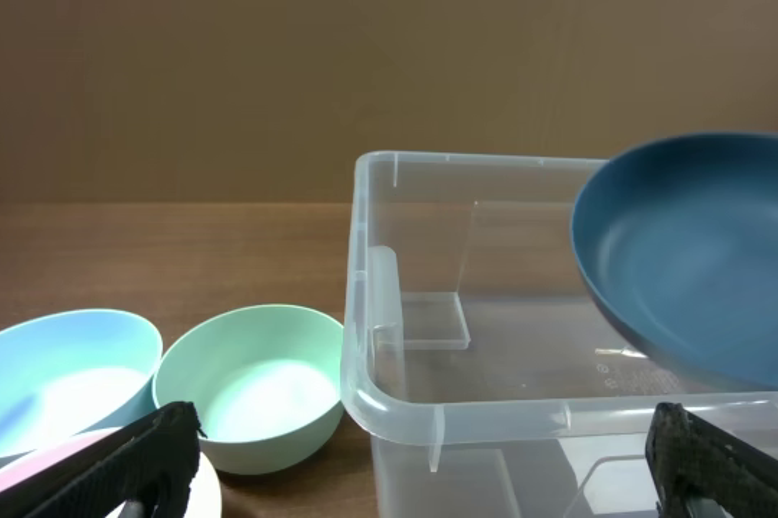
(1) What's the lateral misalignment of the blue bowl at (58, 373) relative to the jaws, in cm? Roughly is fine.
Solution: left by 25 cm
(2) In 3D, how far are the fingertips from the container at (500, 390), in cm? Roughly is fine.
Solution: approximately 26 cm
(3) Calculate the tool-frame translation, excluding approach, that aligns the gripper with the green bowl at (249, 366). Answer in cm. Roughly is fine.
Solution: left by 13 cm, down by 14 cm
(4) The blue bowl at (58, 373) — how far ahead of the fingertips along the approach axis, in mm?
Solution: approximately 177 mm
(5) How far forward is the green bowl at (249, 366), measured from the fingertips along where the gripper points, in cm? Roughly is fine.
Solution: approximately 20 cm
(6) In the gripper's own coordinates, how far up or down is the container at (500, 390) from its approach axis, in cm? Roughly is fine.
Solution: down by 16 cm
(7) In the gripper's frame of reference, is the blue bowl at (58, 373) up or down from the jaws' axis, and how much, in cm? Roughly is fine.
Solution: down by 14 cm
